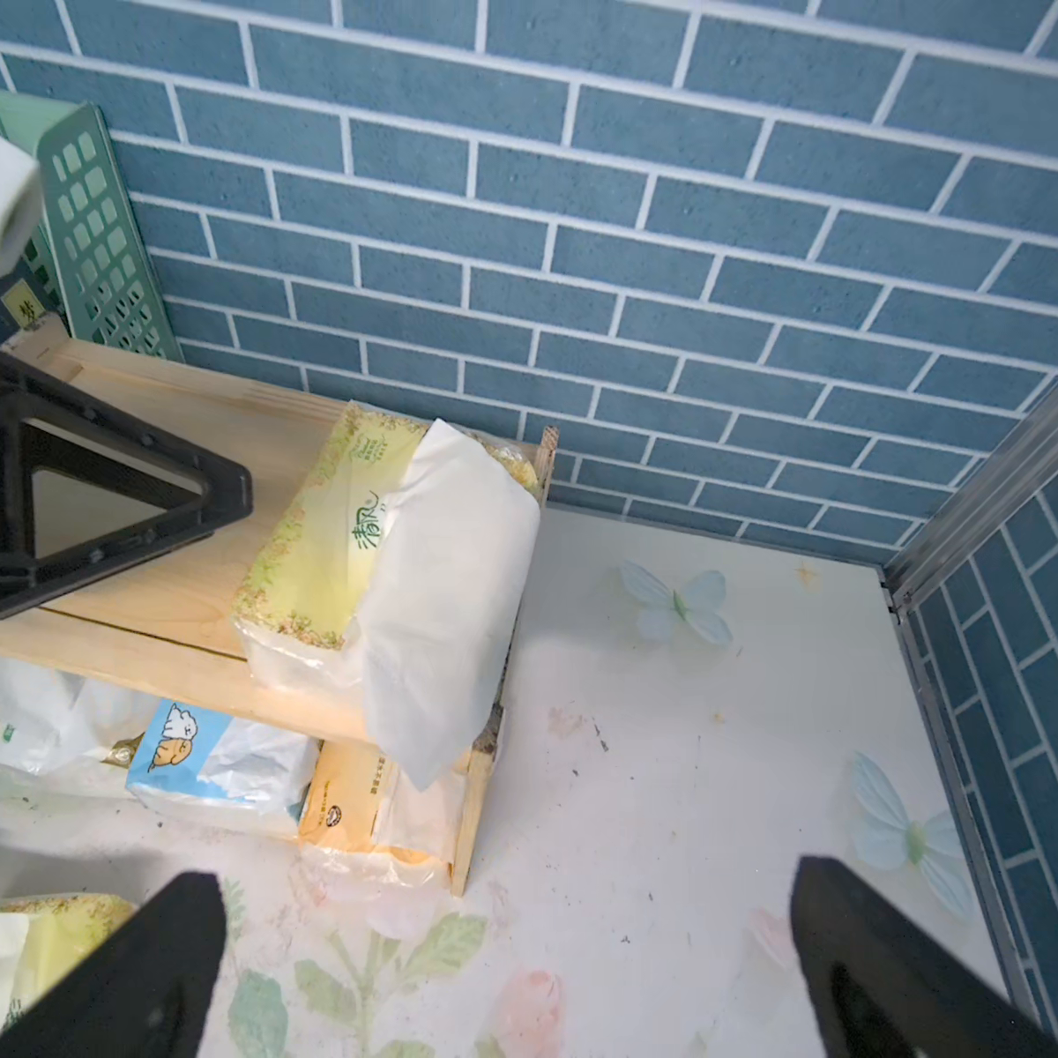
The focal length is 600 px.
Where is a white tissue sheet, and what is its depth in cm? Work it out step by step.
Location: (439, 604)
Opposite edges: (367, 588), (512, 625)
Size in the image = sqrt((512 - 367)^2 + (625 - 588)^2) = 150 px
Physical size ≈ 5.7 cm
Depth = focal length * physical size / size in the image = 600 * 5.7 / 150 = 22.8 cm
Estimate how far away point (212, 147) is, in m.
0.448
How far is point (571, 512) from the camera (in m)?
0.623
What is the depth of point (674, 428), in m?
0.564
